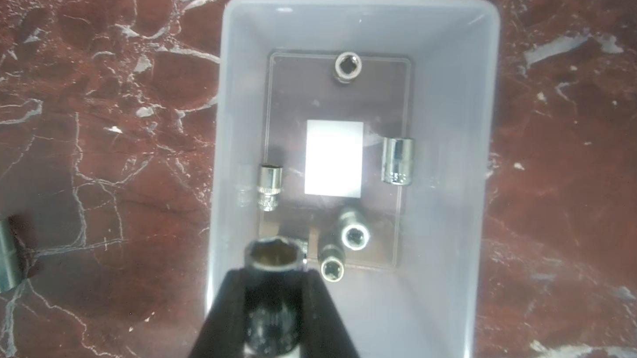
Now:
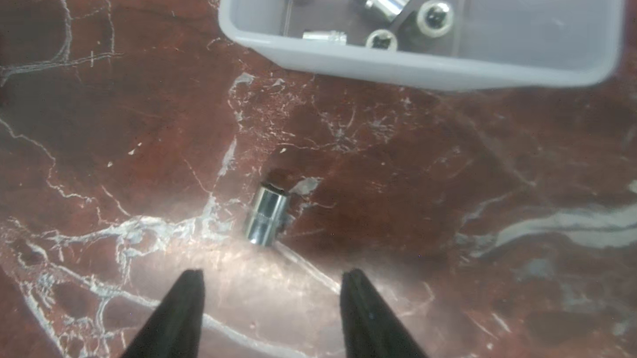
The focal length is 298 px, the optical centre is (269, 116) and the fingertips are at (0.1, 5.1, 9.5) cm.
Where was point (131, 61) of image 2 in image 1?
[138, 246]
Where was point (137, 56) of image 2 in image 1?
[143, 242]
